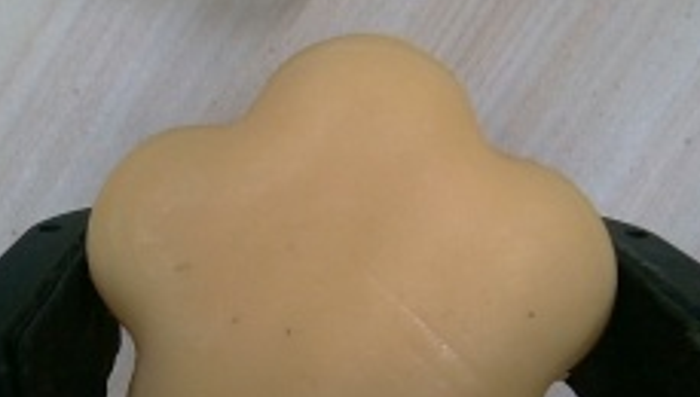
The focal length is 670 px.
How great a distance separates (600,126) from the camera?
0.146 m

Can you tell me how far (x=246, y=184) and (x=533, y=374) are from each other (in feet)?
0.129

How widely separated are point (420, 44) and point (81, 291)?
0.093m

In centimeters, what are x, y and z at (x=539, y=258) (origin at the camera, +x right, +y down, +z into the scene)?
(2.1, 0.7, 7.7)

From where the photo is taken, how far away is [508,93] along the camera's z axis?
5.73 inches

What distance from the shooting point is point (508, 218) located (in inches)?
3.06

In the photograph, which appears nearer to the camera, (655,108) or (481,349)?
(481,349)

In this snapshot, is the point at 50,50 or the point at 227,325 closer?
the point at 227,325

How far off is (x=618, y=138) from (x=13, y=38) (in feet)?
0.428

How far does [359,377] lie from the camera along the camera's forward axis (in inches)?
2.86

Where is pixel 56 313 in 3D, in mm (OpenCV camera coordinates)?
(-34, 13, 73)

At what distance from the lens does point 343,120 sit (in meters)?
0.078

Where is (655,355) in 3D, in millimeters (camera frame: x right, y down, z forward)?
(36, 19, 81)

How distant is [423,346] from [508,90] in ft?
0.281

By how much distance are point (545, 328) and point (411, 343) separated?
0.016 m

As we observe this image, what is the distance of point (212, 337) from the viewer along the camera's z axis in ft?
0.238

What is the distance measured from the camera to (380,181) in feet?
0.252

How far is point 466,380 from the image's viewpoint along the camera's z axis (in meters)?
0.073

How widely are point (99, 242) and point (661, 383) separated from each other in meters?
0.068

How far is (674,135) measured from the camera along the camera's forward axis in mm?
147

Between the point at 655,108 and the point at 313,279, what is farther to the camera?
the point at 655,108
